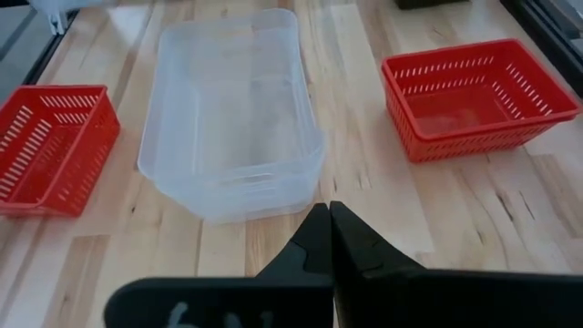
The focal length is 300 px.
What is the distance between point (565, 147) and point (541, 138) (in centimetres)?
2.3

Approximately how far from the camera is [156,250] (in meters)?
0.287

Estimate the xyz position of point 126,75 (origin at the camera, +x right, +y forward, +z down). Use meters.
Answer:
(-0.245, 0.431, -0.133)

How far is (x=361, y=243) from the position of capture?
0.072 m

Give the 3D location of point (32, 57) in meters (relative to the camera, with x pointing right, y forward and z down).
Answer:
(-0.416, 0.467, -0.172)

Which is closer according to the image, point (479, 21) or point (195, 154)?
point (195, 154)

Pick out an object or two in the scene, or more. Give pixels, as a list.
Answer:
- clear baskets (231,118)

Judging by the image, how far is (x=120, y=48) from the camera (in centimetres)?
46.7

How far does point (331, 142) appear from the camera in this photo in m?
0.343

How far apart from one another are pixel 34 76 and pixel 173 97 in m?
0.300

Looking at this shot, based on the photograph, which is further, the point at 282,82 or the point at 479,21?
the point at 479,21

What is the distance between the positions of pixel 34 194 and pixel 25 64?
0.264m

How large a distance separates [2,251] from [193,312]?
0.392 m

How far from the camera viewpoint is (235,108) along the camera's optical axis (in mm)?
379

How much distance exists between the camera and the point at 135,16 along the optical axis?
0.515 metres

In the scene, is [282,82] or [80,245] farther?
[282,82]

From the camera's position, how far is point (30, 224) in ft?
1.021

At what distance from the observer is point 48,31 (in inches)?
19.91
